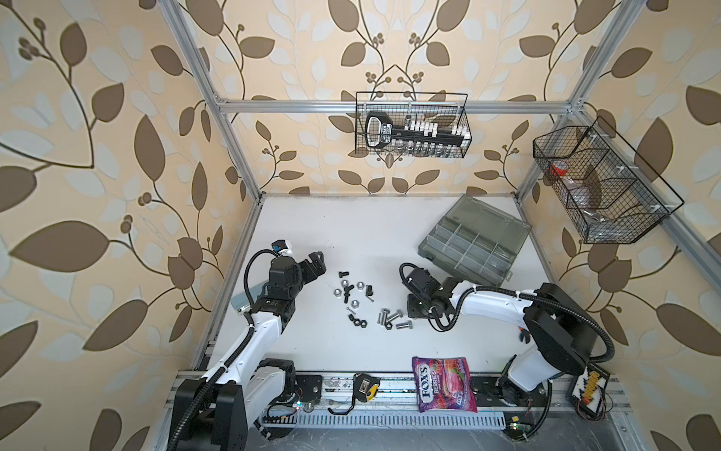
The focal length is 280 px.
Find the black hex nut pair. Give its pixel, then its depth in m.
(357, 322), 0.879 m
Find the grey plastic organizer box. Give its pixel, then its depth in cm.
(476, 241), 105.9 cm
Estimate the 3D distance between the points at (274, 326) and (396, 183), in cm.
81.6
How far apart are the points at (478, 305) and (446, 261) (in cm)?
45.5
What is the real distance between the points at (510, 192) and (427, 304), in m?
0.85
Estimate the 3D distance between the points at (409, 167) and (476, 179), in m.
0.30
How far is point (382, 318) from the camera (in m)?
0.88
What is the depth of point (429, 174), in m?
1.18
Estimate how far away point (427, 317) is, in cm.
79.6
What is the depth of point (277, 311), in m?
0.61
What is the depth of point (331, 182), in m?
1.22
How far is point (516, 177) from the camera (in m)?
1.18
